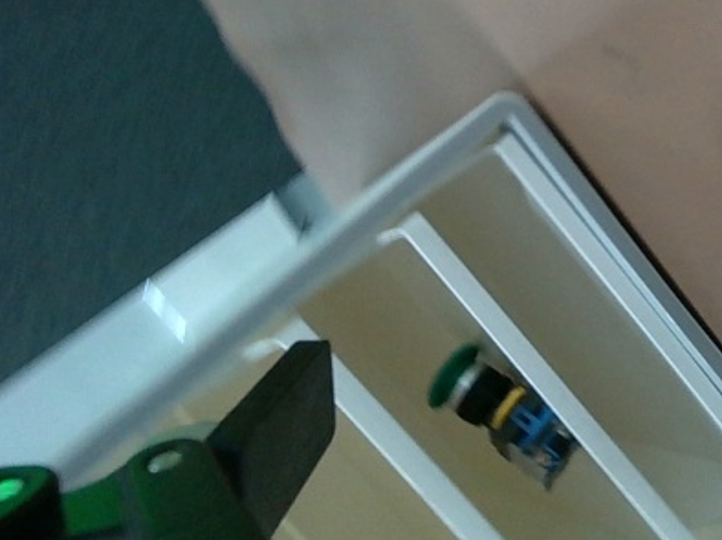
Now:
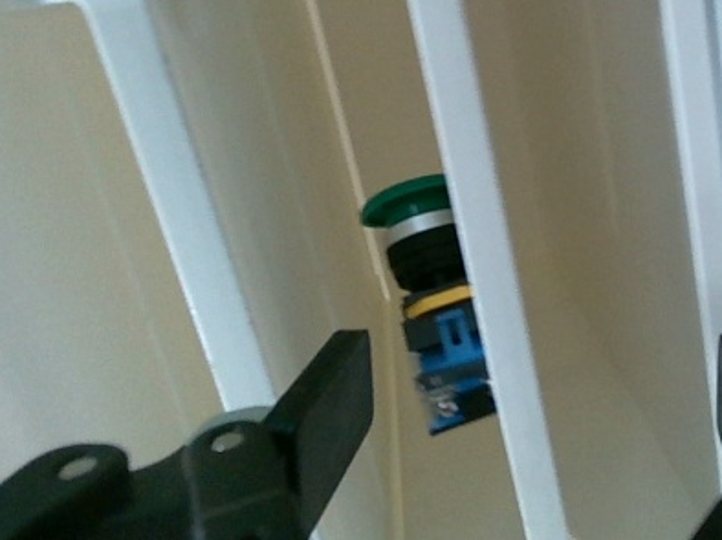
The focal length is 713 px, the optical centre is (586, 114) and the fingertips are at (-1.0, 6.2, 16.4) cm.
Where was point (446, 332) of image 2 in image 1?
[519, 421]
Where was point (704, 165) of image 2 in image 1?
[599, 259]
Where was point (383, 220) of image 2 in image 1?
[443, 397]
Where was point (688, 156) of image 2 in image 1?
[584, 255]
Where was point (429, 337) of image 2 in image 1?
[513, 429]
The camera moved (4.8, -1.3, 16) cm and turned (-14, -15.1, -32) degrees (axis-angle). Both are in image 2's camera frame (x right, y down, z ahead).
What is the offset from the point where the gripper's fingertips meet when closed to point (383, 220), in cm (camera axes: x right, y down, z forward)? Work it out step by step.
In image 1: (443, 397)
Lens distortion: small
Corrected for the turn = (443, 397) rotated by (14, 15.1, 32) degrees = (555, 153)
Disparity in x = 555 - 383 = 172 px
Pixels from centre = 555 - 586 = -31 px
Depth = (focal length · move right - pixels from centre · move ahead) / disparity = (713 · 4.8 - (-31) · 16) / 172 = (3422.4 - (-496)) / 172 = 3918.4 / 172 = 22.8 cm
Right of the camera = (x - centre x) · depth / focal length = (383 - 586) · 22.8 / 713 = -6.5 cm
Down from the camera = (y - centre y) · depth / focal length = (220 - 114) · 22.8 / 713 = 3.4 cm
From the fingertips = (right, down, depth) - fingertips = (-6.5, 3.4, 22.8) - (-1.0, 6.2, 16.4) = (-5.5, -2.8, 6.4) cm
Would the fingertips close on that exact spot? no
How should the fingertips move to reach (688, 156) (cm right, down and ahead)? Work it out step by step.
In image 1: (584, 255)
Lens distortion: small
Corrected for the turn = (584, 255) rotated by (14, 15.1, 32) degrees = (737, 118)
Disparity in x = 737 - 688 = 49 px
Pixels from centre = 737 - 586 = 151 px
Depth = (focal length · move right - pixels from centre · move ahead) / disparity = (713 · 4.8 - 151 · 16) / 49 = (3422.4 - 2416) / 49 = 1006.4 / 49 = 20.5 cm
Right of the camera = (x - centre x) · depth / focal length = (688 - 586) · 20.5 / 713 = 2.9 cm
Down from the camera = (y - centre y) · depth / focal length = (156 - 114) · 20.5 / 713 = 1.2 cm
From the fingertips = (right, down, depth) - fingertips = (2.9, 1.2, 20.5) - (-1.0, 6.2, 16.4) = (3.9, -5.0, 4.1) cm
Would the fingertips close on that exact spot? no
